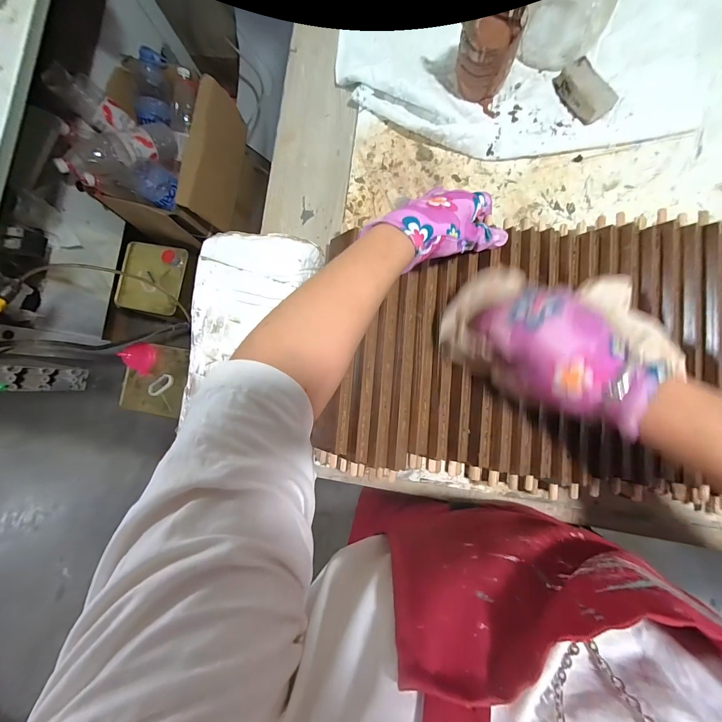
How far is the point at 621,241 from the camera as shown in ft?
1.084

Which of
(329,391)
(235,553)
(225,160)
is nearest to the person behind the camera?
(235,553)

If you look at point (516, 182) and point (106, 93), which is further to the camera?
point (106, 93)

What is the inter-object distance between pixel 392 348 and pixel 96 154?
1.101m

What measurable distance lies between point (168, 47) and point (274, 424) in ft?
5.624

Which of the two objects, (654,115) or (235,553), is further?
(654,115)

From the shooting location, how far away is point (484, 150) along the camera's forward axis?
0.393 m

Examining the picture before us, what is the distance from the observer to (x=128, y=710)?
0.336 feet

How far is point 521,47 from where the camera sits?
1.312 ft

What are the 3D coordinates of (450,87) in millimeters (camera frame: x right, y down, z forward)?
(117, -357, 417)

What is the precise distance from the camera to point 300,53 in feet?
1.497

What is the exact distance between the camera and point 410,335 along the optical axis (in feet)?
1.155

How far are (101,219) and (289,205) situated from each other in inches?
39.77

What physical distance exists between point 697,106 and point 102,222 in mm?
1436

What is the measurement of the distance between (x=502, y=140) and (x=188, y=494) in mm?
477

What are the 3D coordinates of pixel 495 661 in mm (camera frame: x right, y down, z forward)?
(57, 128, 136)

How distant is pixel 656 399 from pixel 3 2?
1.116 meters

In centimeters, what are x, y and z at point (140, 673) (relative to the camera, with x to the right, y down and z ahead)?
(-7.5, 10.6, 10.9)

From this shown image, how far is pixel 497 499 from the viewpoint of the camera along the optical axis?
364 millimetres

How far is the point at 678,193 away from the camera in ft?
1.221

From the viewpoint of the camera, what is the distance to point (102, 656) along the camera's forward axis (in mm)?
114

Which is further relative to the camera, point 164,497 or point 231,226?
point 231,226

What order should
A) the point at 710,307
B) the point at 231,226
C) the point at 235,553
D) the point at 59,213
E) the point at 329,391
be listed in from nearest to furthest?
the point at 235,553
the point at 329,391
the point at 710,307
the point at 59,213
the point at 231,226
